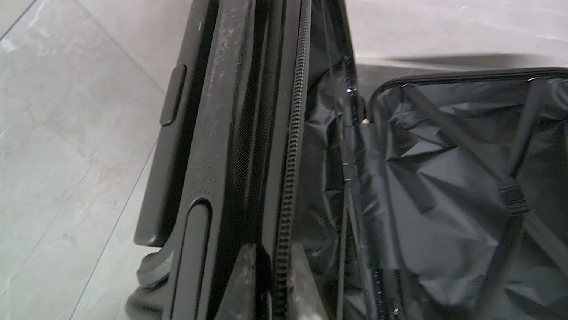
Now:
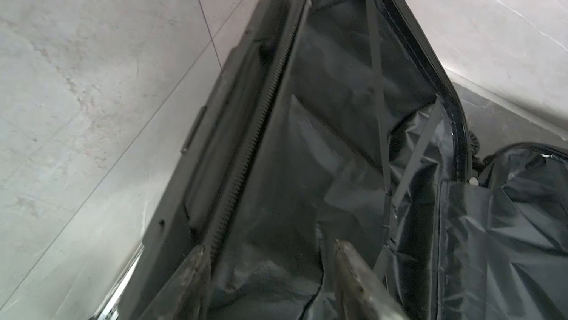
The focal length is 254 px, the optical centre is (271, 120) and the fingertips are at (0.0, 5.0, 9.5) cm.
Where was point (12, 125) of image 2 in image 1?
[51, 181]
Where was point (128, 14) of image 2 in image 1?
[106, 102]
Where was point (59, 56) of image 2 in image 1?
[71, 136]
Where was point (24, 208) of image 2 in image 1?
[68, 241]
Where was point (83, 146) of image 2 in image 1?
[98, 193]
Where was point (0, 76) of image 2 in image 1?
[41, 153]
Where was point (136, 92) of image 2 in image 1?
[126, 150]
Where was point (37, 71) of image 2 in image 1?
[61, 146]
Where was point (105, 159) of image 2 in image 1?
[116, 202]
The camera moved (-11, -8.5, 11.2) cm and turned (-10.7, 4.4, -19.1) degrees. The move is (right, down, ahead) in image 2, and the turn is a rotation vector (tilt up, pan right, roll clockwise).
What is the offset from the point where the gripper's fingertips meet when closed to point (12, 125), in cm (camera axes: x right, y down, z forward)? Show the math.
Same point in image 1: (51, 181)
Lens distortion: small, but non-square pixels can throw off triangulation
Estimated depth ≈ 18.1 cm
Right of the camera = (x - centre x) × depth / focal length = (12 - 271) × 18.1 / 254 = -18.5 cm
Down from the camera = (y - centre y) × depth / focal length = (125 - 120) × 18.1 / 254 = 0.4 cm
From the fingertips = (right, down, depth) - fingertips = (-18.5, 0.4, 18.1) - (0.0, 5.0, 9.5) = (-18.5, -4.6, 8.6) cm
Between the fingers? no
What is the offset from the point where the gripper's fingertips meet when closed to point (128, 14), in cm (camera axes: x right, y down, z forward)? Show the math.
Same point in image 1: (106, 102)
Lens distortion: small
Without the rotation = (106, 102) rotated by (10.7, -4.4, 19.1) degrees = (92, -12)
Disparity in x = 92 - 128 = -36 px
Pixels from centre = 92 - 271 = -179 px
Depth = (focal length × move right - pixels from centre × move ahead) / disparity = (254 × (-11) - (-179) × 11.2) / (-36) = (-2794 - (-2004.8)) / (-36) = -789.2 / (-36) = 21.9 cm
Right of the camera ≈ -12.3 cm
Down from the camera ≈ -8.5 cm
From the fingertips = (right, down, depth) - fingertips = (-12.3, -8.5, 21.9) - (0.0, 5.0, 9.5) = (-12.3, -13.5, 12.4) cm
Between the fingers? no
